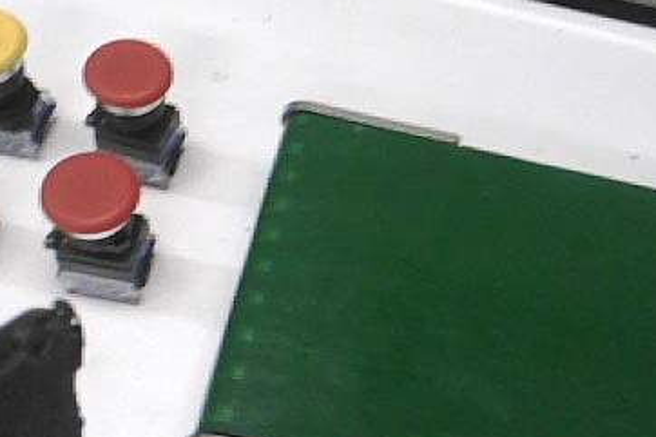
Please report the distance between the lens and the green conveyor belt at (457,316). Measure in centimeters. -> 35 cm
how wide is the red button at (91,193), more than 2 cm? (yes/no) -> yes
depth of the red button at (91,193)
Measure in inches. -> 14 in
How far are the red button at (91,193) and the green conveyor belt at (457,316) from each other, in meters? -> 0.15 m
